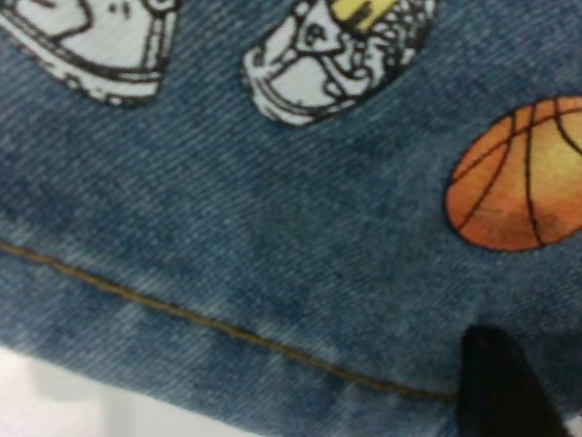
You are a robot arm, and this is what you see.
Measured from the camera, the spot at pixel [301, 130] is 3.6 inches away.
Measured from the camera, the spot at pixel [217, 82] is 3.5 inches away.
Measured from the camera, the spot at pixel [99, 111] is 3.4 inches away.
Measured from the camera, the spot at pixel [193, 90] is 3.5 inches away.
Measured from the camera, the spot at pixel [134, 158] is 3.5 inches away.
